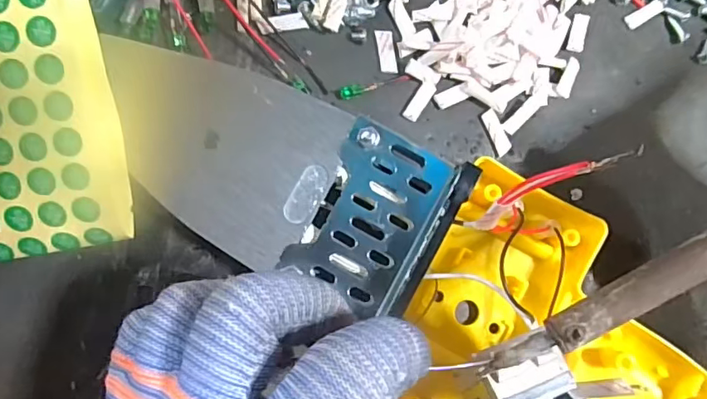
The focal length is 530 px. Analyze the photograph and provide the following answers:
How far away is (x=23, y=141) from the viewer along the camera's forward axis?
18.0cm

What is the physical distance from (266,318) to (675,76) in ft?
0.763

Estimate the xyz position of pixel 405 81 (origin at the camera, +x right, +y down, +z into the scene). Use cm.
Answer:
(2.3, -5.2, 23.3)

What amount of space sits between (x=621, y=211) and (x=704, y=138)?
5.8 cm

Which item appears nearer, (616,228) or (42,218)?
(42,218)

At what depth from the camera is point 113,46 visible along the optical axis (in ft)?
0.657

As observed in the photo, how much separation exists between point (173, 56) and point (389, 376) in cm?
14.8

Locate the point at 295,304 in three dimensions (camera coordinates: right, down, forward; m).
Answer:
(-0.016, 0.028, 0.143)

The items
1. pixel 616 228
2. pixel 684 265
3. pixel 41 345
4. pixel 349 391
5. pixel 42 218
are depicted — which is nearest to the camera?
pixel 349 391

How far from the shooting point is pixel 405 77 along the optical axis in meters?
0.233

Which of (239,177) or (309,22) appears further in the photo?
(309,22)

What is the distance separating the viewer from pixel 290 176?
0.675 ft

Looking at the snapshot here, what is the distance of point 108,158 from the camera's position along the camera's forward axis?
0.618 ft

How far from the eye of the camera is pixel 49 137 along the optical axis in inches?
7.08

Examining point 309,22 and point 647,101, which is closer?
point 309,22

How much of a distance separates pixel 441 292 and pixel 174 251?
114 mm

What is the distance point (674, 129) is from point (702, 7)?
6.1 cm

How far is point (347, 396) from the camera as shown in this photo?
12.1 cm

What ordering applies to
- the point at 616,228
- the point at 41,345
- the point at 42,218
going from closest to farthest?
the point at 42,218 < the point at 41,345 < the point at 616,228

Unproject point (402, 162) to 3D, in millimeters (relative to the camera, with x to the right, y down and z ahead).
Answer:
(19, -14, 208)

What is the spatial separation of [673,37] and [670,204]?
8.1 cm

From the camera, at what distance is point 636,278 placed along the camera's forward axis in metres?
0.163

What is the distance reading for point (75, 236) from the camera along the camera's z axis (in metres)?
0.192
